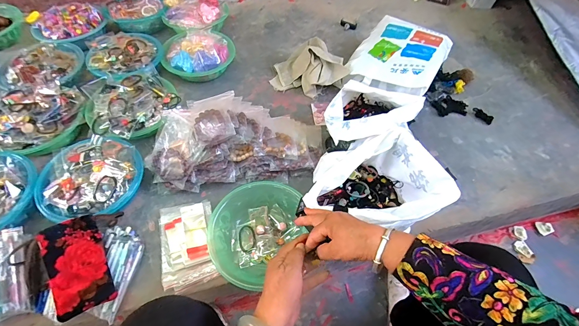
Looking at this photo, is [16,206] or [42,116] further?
[42,116]

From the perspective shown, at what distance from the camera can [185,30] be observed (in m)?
0.938

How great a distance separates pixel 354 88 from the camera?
0.740 meters

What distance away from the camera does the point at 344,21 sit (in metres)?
1.196

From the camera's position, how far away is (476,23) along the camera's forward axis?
4.305ft

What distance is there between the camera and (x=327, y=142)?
32.14 inches

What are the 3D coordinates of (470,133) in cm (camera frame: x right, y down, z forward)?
(58.3, -9.4, 89.0)

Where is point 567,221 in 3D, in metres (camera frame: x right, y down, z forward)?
(0.934, 0.197, 0.928)

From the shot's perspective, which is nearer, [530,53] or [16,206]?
[16,206]

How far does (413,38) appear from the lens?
36.57 inches

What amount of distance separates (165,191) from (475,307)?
0.678 meters

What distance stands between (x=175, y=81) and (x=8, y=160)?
47.7 cm

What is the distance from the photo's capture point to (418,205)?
22.28 inches

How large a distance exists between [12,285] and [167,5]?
98.2cm

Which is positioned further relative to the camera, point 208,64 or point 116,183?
point 208,64

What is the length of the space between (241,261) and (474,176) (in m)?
0.685

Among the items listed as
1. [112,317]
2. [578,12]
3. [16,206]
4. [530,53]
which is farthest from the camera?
[530,53]

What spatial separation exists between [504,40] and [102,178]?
1.606 m

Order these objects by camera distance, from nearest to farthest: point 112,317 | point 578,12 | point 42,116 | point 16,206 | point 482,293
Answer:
point 482,293
point 112,317
point 16,206
point 42,116
point 578,12

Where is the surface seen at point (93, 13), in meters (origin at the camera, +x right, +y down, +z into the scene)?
(-0.699, -0.533, 0.994)

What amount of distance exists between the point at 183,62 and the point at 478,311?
0.928 meters

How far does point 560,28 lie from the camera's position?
104.9 centimetres

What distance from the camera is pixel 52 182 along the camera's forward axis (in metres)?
0.636
